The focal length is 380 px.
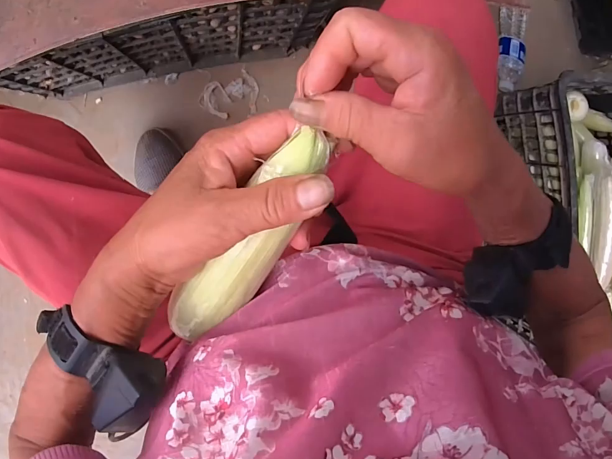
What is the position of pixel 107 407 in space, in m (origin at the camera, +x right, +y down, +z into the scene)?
(-0.121, 0.109, 0.194)

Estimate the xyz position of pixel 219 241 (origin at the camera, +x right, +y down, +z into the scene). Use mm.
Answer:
(-40, 5, 177)

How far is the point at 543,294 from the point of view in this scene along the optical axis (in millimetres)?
245

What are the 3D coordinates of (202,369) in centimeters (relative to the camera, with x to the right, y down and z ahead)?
(-5.9, 8.1, 20.6)

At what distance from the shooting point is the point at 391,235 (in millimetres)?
362

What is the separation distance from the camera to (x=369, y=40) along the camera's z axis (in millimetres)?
146

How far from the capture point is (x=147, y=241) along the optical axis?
182 mm

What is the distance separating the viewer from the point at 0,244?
0.23m

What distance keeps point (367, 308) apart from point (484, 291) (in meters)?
0.07

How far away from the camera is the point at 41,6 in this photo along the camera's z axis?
275 mm

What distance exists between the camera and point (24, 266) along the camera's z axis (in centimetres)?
25.3

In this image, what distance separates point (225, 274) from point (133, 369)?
3.17 inches

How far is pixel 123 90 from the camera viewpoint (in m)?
0.57

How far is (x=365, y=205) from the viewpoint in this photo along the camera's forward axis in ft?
1.24

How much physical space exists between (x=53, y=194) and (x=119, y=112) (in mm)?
380

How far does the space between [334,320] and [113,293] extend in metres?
0.13
